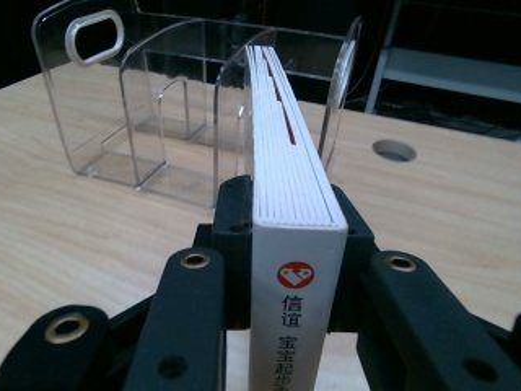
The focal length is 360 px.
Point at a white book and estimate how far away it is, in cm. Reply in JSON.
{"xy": [300, 225], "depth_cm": 6.9}
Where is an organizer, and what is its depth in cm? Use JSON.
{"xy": [144, 69], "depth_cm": 29.2}
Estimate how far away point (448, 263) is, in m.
0.277
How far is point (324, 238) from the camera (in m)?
0.070
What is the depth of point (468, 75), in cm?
155.5
